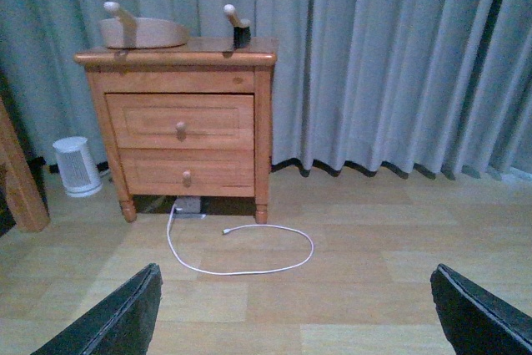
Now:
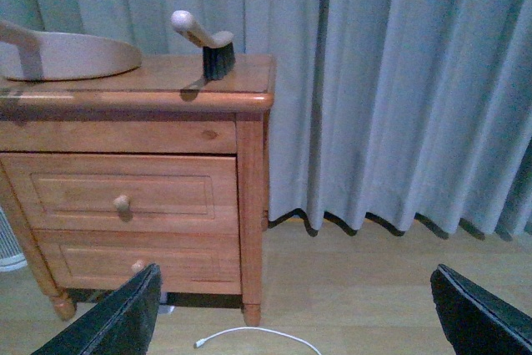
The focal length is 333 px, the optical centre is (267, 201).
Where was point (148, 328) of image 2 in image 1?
on the gripper
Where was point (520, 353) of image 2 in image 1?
on the gripper
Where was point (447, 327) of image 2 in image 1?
on the gripper
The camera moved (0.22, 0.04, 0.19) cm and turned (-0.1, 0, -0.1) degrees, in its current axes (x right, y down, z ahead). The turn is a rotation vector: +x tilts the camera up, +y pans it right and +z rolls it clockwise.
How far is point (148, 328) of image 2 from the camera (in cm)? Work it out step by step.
Same point in image 1: it moves with the camera, so can't triangulate
Depth: about 9.3 cm
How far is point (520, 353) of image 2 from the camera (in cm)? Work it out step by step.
Same point in image 1: it moves with the camera, so can't triangulate
Depth: about 6.9 cm
